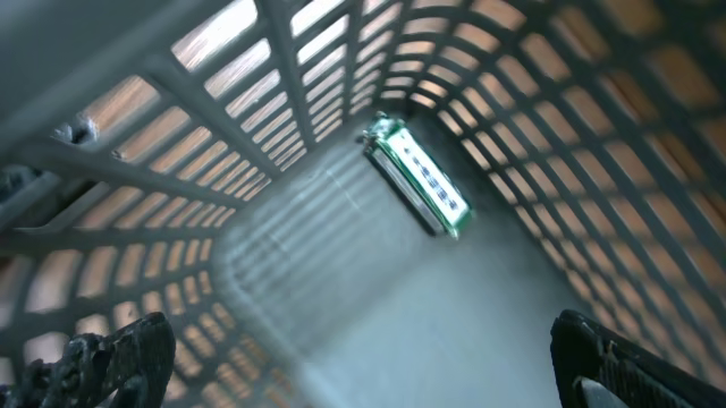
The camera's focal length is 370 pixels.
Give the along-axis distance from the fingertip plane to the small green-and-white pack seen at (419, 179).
19.5 centimeters
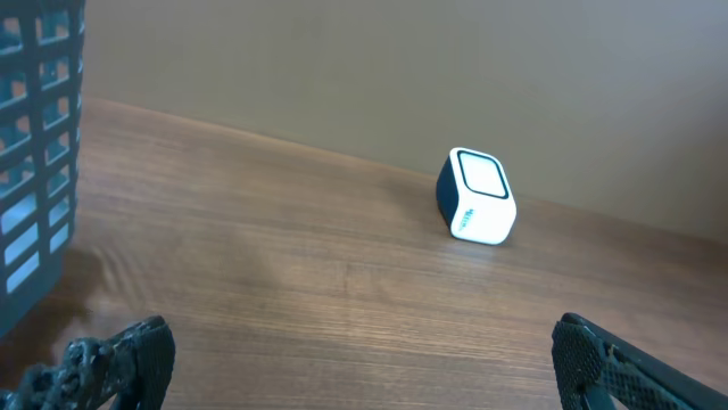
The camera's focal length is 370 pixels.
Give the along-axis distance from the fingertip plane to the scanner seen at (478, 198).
37.2 centimeters
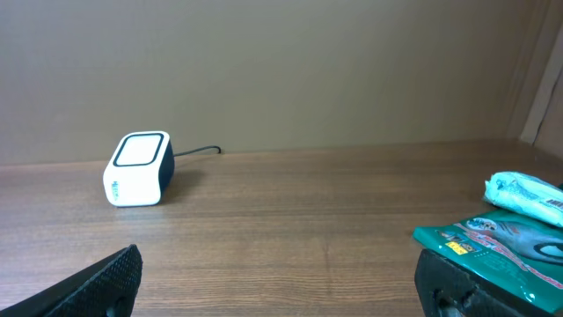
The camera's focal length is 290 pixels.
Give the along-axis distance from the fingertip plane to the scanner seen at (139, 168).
33.1 centimeters
